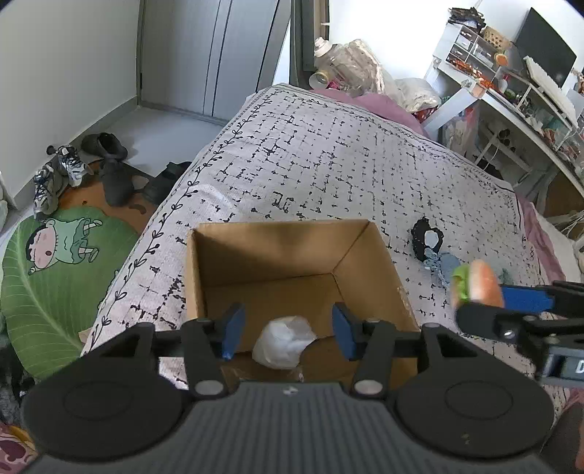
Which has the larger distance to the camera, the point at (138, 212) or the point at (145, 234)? The point at (138, 212), it's more distant.
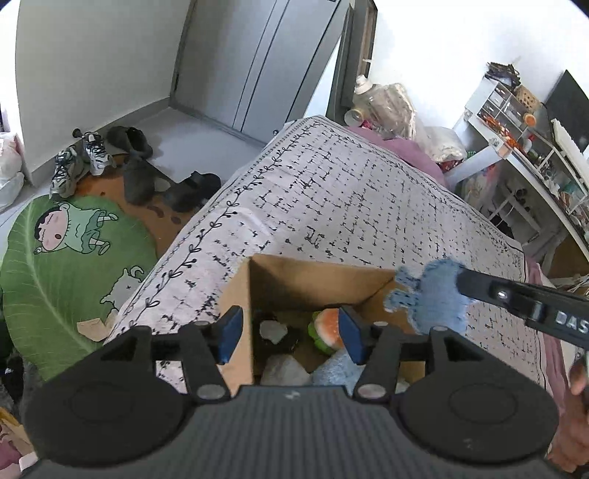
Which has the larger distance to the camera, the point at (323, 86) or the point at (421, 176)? The point at (323, 86), it's more distant.
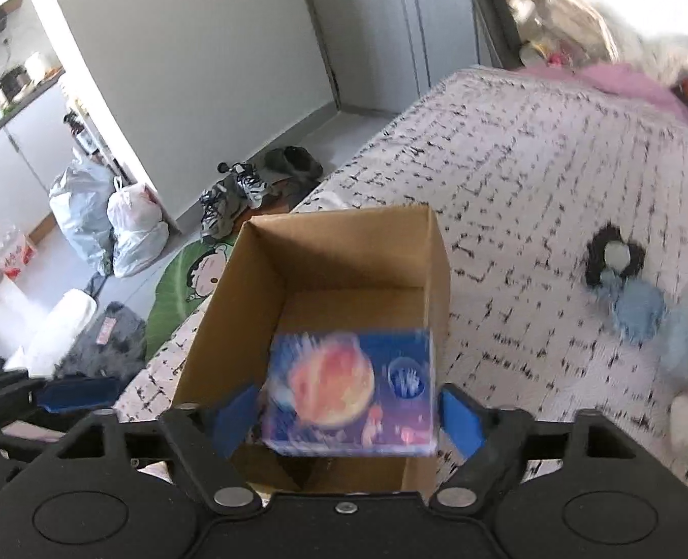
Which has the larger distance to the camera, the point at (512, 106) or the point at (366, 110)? The point at (366, 110), it's more distant.
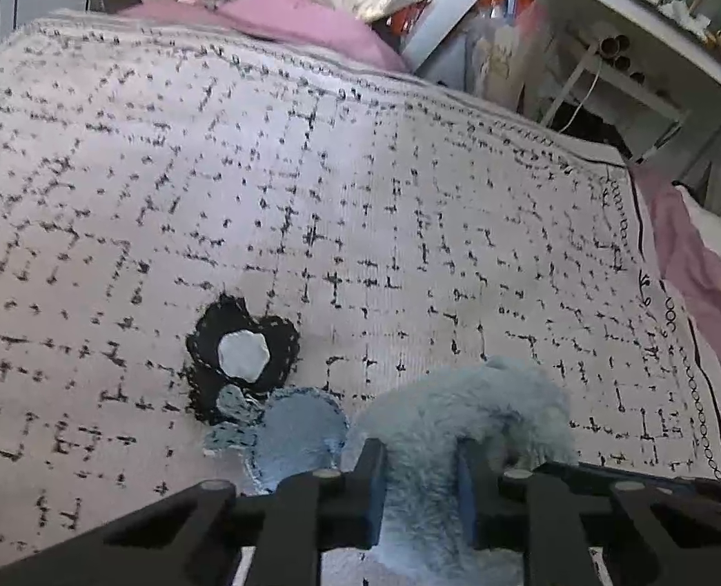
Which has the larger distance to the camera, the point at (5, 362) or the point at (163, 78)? The point at (163, 78), it's more distant.
